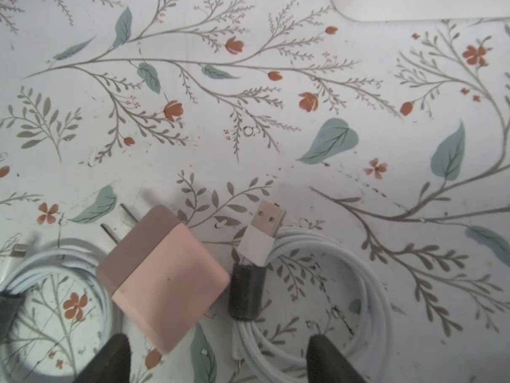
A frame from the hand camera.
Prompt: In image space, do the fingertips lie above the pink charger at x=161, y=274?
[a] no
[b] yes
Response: [a]

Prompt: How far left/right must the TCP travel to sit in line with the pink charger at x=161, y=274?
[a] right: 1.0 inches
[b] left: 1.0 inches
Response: [b]

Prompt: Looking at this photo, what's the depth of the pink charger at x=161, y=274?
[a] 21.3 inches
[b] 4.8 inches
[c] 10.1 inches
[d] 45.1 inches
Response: [b]

